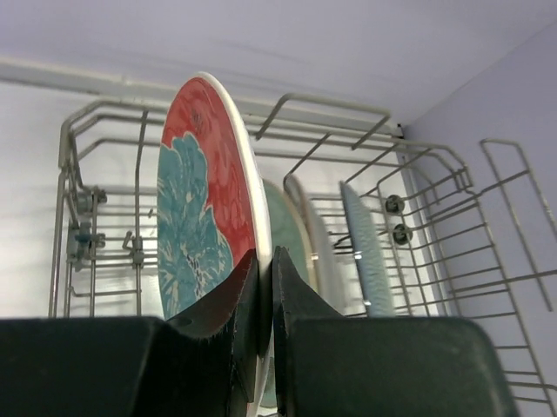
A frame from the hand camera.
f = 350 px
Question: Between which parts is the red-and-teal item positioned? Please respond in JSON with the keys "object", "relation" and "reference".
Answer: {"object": "red-and-teal item", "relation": "between", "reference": "the black gripper fingers"}

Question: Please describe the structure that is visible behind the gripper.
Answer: A metal wire rack stands behind the gripper, against a plain pale background.

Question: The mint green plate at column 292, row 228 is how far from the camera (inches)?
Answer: The depth of the mint green plate at column 292, row 228 is 9.8 in.

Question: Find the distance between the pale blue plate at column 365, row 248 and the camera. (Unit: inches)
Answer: The pale blue plate at column 365, row 248 lies at roughly 11.7 in from the camera.

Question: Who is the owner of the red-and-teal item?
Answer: The owner cannot be determined from the photo.

